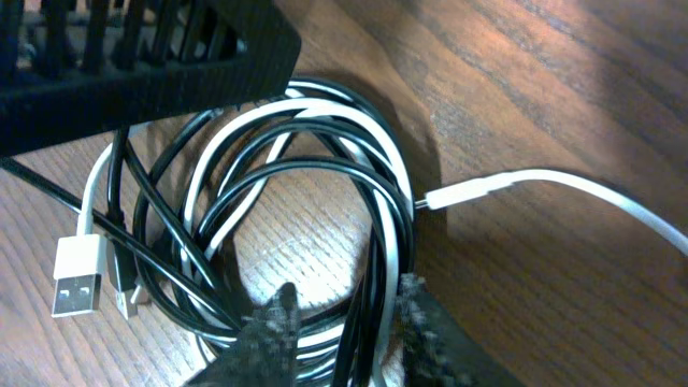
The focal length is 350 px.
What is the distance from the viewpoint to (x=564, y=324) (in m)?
0.10

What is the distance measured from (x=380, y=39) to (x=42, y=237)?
18.0cm

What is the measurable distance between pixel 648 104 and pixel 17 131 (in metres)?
0.14

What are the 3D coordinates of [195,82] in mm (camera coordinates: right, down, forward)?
(-27, -21, 65)

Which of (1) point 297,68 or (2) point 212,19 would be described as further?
(1) point 297,68

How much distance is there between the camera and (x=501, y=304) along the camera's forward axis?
105 millimetres

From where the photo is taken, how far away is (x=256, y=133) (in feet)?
0.44

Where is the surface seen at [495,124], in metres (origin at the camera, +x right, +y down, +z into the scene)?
(0.049, -0.022, 0.110)

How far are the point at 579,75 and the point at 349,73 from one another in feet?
0.24

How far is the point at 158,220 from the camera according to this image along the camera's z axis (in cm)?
14.5

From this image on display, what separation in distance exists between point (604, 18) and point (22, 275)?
0.851 ft

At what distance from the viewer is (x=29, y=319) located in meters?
0.16

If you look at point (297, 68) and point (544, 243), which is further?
point (297, 68)

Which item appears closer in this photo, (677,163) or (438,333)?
(438,333)

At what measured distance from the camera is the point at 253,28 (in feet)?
0.22

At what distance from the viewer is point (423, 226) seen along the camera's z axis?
0.374 feet

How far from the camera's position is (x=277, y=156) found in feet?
0.43

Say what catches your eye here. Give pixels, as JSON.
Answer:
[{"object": "white cable", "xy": [331, 109]}]
